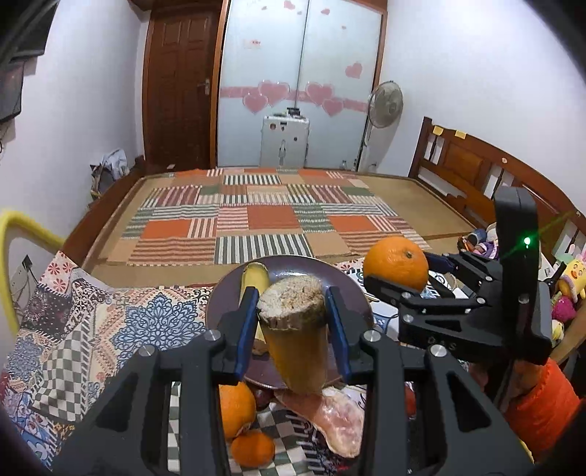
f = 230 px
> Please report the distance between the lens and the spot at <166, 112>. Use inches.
77.4 in.
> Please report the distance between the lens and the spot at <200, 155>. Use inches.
93.1 in.
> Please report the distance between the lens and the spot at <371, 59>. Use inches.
64.0 in.
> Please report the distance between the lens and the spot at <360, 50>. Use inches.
61.3 in.
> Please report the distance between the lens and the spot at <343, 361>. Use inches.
2.8 in.
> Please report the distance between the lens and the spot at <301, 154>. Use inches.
66.9 in.
